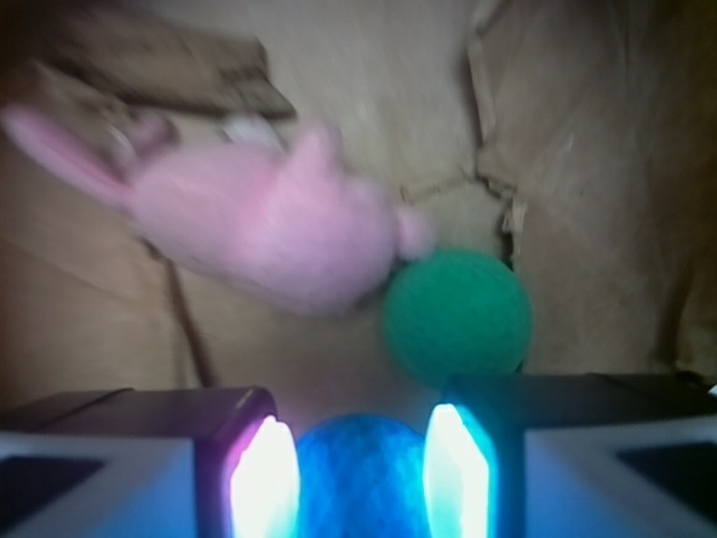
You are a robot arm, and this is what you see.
Out of the spot at pixel 349,389 and the spot at pixel 239,205, the one further from the camera is the spot at pixel 349,389.
